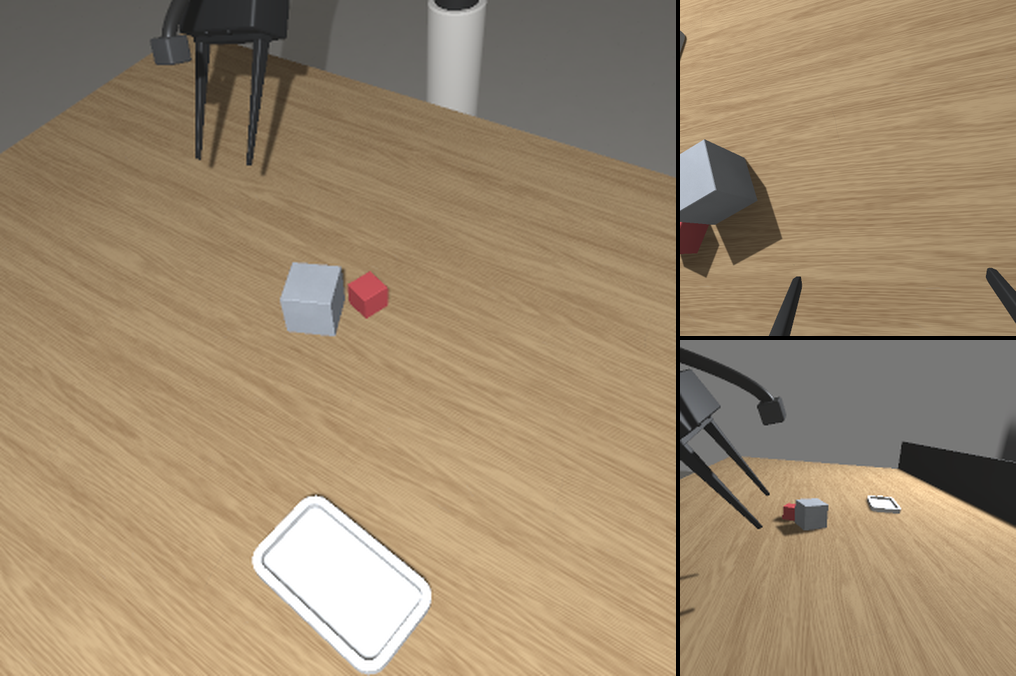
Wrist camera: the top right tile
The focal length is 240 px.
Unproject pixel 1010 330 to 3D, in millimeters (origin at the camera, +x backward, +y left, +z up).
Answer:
(-149, -103, -103)

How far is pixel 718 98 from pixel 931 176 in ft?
0.838

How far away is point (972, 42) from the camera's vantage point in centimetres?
21.3

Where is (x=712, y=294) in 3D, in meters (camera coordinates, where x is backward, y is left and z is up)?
(-0.220, 0.120, -0.112)

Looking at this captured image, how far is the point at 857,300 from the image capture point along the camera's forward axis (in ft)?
0.596

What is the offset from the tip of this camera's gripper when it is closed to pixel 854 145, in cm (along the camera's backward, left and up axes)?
(-11.6, 1.4, 6.7)

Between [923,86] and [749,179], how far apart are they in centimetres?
18.5

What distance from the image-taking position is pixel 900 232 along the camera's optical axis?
0.186 metres

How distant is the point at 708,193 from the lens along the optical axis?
0.623 feet

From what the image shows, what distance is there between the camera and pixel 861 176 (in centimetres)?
20.9

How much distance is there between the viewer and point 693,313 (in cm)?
22.1

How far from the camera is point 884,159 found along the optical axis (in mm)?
207

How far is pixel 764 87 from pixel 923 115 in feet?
0.580

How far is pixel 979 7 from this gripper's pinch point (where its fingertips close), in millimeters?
251

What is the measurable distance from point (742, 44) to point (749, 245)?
241 mm

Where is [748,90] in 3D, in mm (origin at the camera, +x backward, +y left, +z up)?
(-279, 111, 87)

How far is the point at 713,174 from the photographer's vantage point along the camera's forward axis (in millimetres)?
195

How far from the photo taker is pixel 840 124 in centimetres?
23.0

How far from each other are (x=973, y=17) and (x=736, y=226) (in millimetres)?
294

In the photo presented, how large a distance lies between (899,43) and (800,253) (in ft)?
0.706
